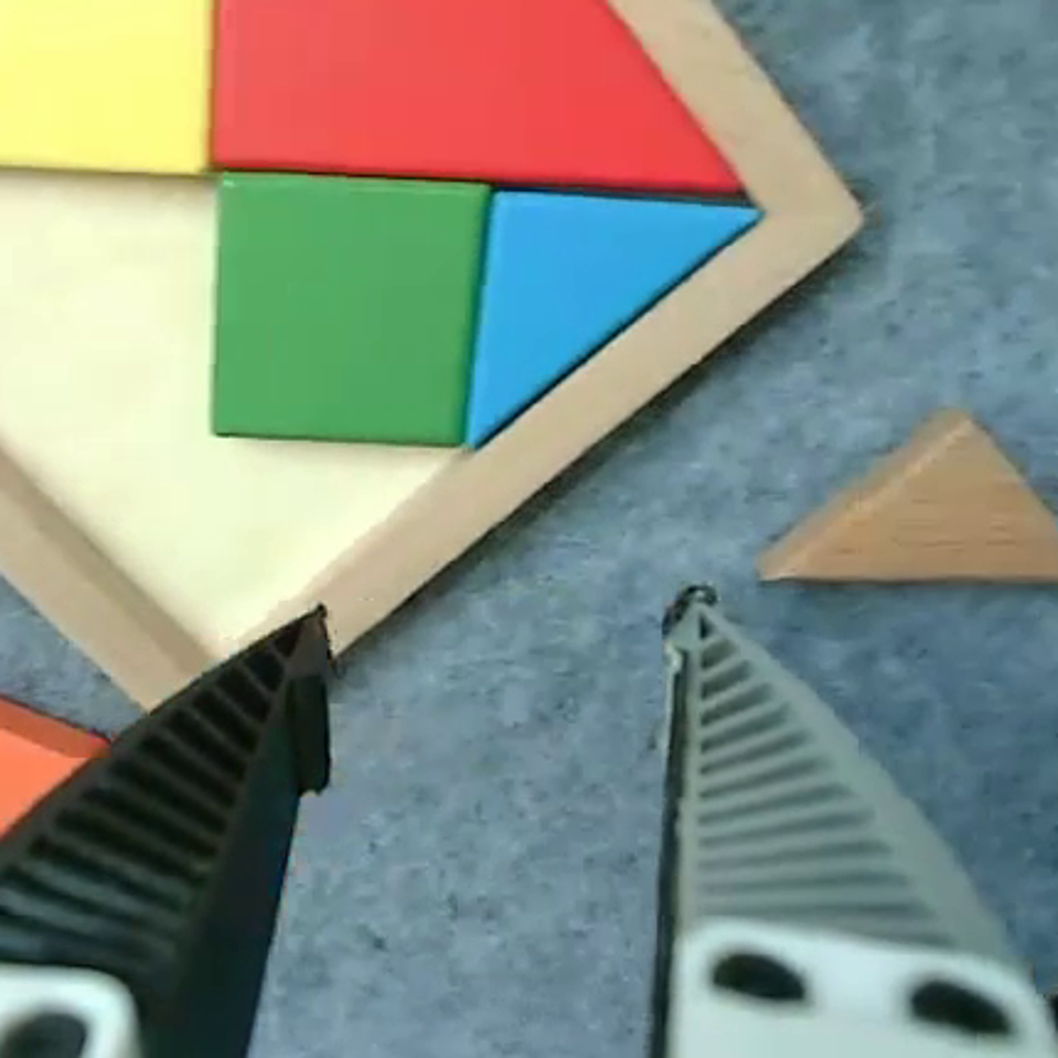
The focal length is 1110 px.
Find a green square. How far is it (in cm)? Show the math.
Pixel: (345, 274)
Edge pixels: (343, 438), (355, 177)
Size in the image = sqrt((355 - 343)**2 + (438 - 177)**2) = 261 px
Actual size ~ 3.5 cm
Depth = focal length * actual size / size in the image = 1110 * 3.5 / 261 = 14.9 cm
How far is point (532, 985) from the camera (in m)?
0.191
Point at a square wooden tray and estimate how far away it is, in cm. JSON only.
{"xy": [158, 537], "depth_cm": 16.6}
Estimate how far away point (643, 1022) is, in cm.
19.2
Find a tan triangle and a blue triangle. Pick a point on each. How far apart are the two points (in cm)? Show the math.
Tan triangle: at (941, 513), depth ~ 15.4 cm
Blue triangle: at (574, 262), depth ~ 14.5 cm
Offset in the image plane ~ 6.2 cm
Depth offset = 15.4 - 14.5 = 0.9 cm
Total distance = sqrt(offset in the image plane**2 + depth offset**2) = sqrt(6.2**2 + 0.9**2) = 6.3 cm
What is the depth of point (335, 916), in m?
0.188
